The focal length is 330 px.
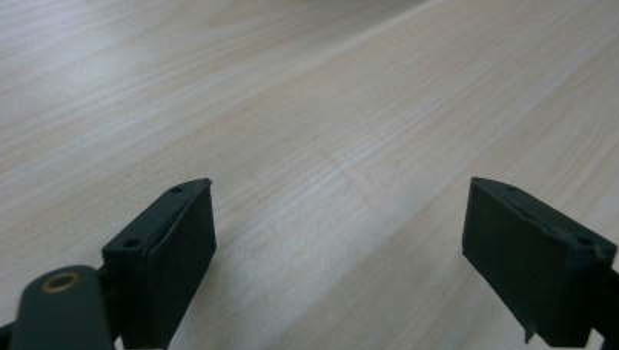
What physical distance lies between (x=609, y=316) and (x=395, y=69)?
5.06 inches

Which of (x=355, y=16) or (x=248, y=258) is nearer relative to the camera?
(x=248, y=258)

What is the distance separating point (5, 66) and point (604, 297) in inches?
8.28

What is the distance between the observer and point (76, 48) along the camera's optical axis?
15.0 centimetres

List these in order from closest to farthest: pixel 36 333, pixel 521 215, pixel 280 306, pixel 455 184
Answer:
pixel 36 333 → pixel 521 215 → pixel 280 306 → pixel 455 184

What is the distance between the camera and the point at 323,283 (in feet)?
0.357

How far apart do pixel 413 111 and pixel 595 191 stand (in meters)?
0.083

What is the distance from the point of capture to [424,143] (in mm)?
141

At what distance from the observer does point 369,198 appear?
4.94 inches

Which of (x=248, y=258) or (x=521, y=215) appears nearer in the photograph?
(x=521, y=215)

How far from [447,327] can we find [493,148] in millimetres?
79

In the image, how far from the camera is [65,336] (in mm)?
48

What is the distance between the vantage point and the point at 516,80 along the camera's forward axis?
0.167m

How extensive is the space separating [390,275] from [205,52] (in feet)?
0.416

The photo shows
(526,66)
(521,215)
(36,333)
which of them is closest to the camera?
(36,333)

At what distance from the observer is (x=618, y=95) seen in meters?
0.168

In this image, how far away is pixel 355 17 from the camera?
18.0 centimetres

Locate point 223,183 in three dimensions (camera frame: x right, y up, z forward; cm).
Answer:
(-3.2, -0.3, 12.3)

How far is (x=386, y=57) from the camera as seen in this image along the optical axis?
6.53 inches

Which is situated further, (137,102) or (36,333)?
(137,102)

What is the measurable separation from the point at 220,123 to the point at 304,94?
0.039m

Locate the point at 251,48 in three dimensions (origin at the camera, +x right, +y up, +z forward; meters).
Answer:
(-0.028, 0.061, 0.160)

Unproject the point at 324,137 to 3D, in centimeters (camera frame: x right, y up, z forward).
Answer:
(0.6, 1.5, 13.7)
